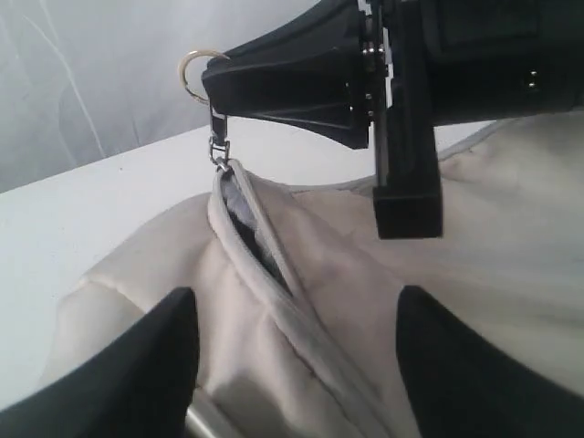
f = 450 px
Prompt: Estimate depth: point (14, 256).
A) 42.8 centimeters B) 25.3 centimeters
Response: A

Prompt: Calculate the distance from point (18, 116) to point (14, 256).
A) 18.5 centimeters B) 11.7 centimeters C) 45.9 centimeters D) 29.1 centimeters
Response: A

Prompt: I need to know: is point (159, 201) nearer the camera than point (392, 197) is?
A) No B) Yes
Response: A

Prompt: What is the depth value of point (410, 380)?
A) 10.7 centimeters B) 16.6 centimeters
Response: A

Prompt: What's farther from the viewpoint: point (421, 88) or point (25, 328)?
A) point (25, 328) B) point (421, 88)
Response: A

